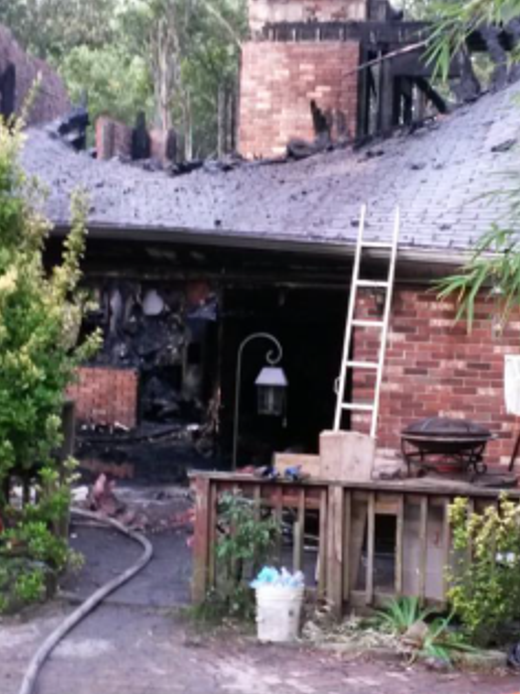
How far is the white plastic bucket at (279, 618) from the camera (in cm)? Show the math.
Edge pixels: (279, 585), (279, 643)
Physical span ≈ 33.3 cm
Apparent span = 643 - 585 = 58 px
Focal length ≈ 1200 px
Distance = focal length · physical span / apparent span = 1200 · 33.3 / 58 = 689.0 cm
